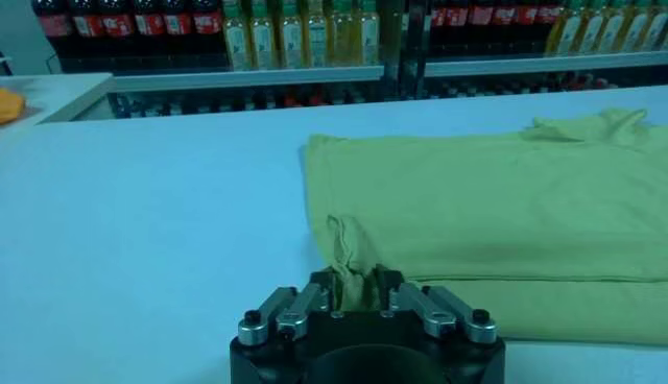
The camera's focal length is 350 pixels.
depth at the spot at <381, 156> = 0.373 m
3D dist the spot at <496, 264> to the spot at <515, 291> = 0.023 m
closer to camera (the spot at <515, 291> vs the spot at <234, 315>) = The spot at <234, 315>
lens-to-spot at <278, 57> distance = 0.954 m
